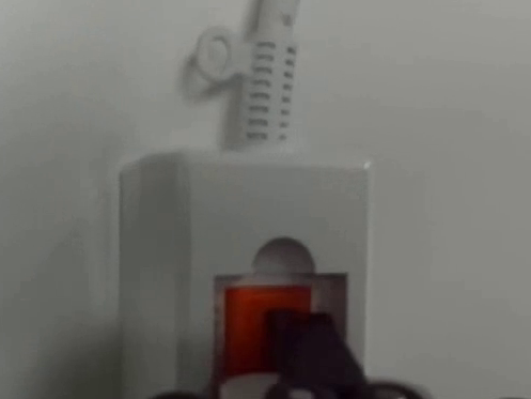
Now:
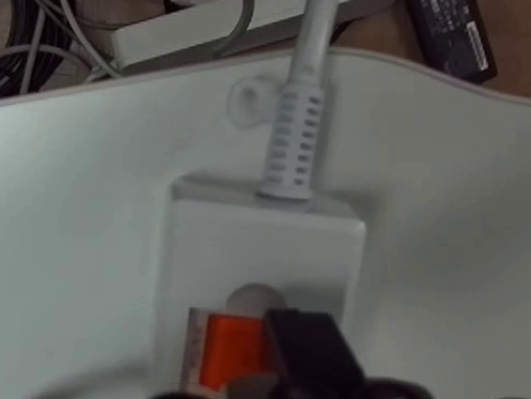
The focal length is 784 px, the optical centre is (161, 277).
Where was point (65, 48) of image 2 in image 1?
out of view
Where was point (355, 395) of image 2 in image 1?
on the gripper
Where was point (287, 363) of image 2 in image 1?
on the gripper
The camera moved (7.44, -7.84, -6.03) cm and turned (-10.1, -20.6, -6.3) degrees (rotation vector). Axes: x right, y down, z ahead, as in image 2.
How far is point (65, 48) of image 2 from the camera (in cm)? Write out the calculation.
In image 1: out of view, so can't triangulate
Depth by eye ≈ 91.8 cm
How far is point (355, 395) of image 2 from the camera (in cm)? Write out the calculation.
In image 1: it moves with the camera, so can't triangulate
Depth by eye ≈ 13.0 cm
